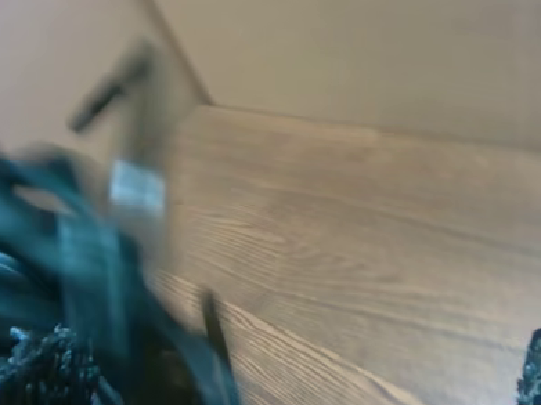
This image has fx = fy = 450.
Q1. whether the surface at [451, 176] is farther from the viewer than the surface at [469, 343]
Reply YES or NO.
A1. YES.

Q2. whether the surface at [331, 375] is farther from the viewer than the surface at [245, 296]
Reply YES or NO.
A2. NO.

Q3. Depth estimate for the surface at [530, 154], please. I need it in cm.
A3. 58.6

